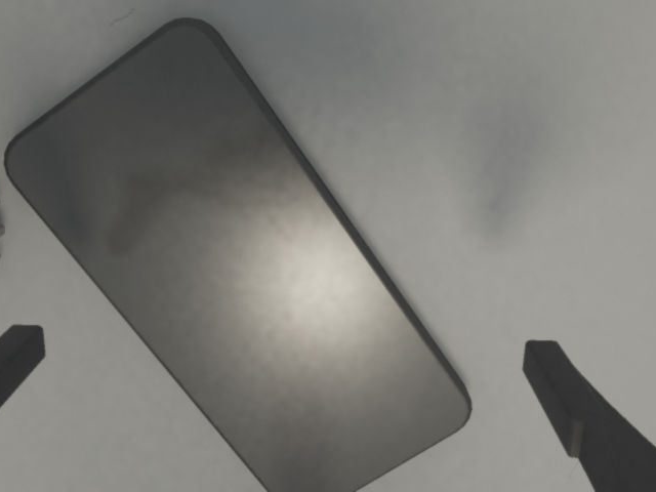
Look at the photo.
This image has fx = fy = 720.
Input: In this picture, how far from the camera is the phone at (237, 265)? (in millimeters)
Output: The camera is 197 mm from the phone at (237, 265).
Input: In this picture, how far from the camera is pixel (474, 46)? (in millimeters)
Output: The camera is 189 mm from pixel (474, 46).
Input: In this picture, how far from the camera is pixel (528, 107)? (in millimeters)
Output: The camera is 194 mm from pixel (528, 107).
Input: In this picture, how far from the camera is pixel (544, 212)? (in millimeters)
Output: The camera is 203 mm from pixel (544, 212).
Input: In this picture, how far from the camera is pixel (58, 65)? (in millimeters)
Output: The camera is 189 mm from pixel (58, 65).
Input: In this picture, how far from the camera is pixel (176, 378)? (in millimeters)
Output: The camera is 207 mm from pixel (176, 378).
